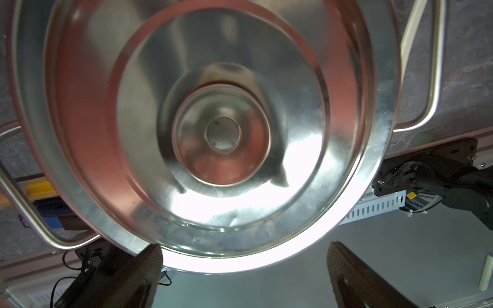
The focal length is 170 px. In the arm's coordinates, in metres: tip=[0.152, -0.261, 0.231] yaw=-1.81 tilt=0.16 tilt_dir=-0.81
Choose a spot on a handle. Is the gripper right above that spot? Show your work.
Handle: pixel (84, 241)
Going straight down, the gripper lands at: (233, 139)
Offset right in the image: about -0.130 m
Offset up in the image: about -0.034 m
Image right, in the arm's axes = (cos(yaw), sin(yaw)) = (cos(-1.81), sin(-1.81)) = (-0.237, -0.972)
Image up, in the arm's axes = (-sin(yaw), cos(yaw)) = (0.972, -0.237)
Move = offset right * image right + offset up * image up = -0.130 * (-0.237, -0.972) + (-0.034) * (0.972, -0.237) = (-0.002, 0.134) m
New position = tip + move = (0.152, -0.261) + (-0.002, 0.134) = (0.150, -0.127) m
Length of the move = sqrt((-0.002)^2 + 0.134^2) = 0.134 m
Lined up (within 0.02 m)? 0.134 >= 0.02, so no
